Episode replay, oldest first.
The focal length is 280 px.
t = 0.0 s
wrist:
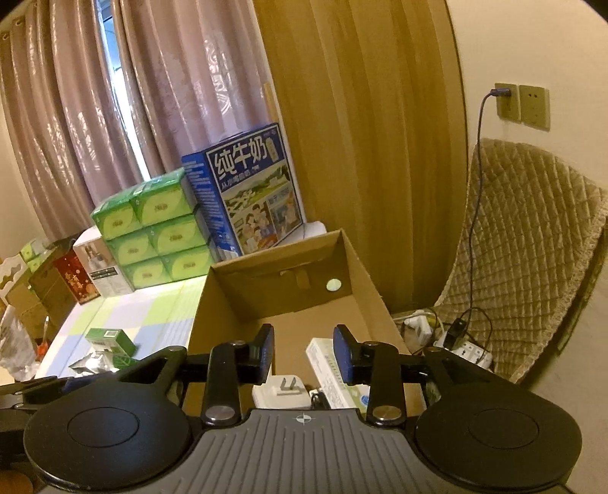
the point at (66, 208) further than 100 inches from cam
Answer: No.
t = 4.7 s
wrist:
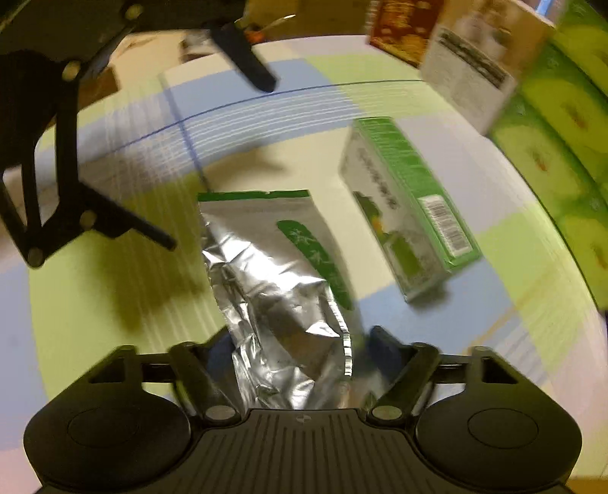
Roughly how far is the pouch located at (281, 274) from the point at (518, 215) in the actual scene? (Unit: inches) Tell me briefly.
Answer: Roughly 10.2 inches in a straight line.
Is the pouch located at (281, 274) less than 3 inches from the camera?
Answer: No.
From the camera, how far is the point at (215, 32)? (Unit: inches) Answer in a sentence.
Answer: It's 4.3 inches away.
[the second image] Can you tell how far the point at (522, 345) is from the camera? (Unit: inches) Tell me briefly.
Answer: Approximately 6.7 inches.
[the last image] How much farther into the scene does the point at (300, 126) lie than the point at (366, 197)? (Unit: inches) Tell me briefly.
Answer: Estimated 2.0 inches.
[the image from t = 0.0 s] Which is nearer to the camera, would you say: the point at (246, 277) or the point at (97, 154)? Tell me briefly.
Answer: The point at (246, 277), by the look of it.
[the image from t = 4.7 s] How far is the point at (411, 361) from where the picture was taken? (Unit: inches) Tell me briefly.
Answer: Looks like 3.3 inches.
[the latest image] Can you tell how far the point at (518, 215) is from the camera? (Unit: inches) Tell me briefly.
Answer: About 8.9 inches.
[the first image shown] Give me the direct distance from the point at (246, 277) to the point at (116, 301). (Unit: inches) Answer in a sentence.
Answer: The distance is about 18.9 inches.
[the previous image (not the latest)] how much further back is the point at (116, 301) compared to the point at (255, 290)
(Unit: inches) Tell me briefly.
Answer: Estimated 7.9 inches.
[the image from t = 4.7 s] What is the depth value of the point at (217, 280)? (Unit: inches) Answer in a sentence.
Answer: The point at (217, 280) sits about 4.7 inches away.
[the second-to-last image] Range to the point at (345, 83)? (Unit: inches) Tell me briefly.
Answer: 22.6 inches.
